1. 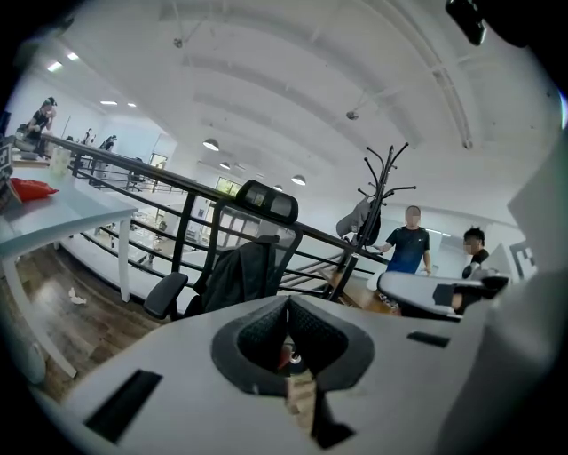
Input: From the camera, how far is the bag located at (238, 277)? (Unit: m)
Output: 0.39 metres
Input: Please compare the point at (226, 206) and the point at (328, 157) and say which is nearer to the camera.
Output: the point at (226, 206)
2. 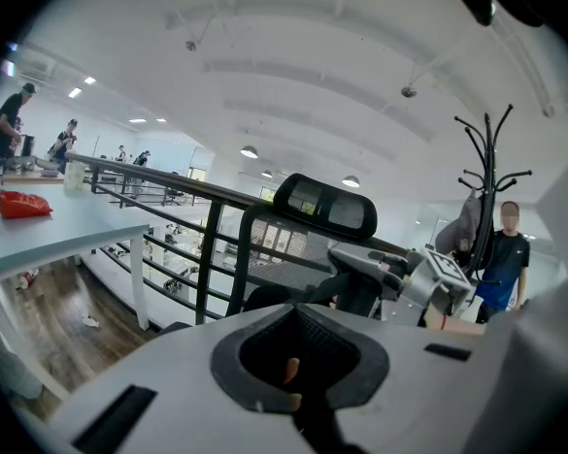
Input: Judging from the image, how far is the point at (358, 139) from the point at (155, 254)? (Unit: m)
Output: 6.57 metres
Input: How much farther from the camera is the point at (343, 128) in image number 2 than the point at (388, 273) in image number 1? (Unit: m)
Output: 3.13 metres
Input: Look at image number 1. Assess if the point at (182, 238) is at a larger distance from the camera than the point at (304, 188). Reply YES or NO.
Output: NO
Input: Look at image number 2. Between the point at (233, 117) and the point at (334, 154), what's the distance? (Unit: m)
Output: 3.24 metres
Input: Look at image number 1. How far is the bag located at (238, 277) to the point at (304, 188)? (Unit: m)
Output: 4.91 metres
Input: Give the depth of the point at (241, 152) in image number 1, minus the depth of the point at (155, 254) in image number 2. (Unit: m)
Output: 0.92 metres
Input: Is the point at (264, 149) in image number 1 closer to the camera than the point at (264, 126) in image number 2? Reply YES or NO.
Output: NO
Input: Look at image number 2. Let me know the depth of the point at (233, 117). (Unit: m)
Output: 3.57 metres
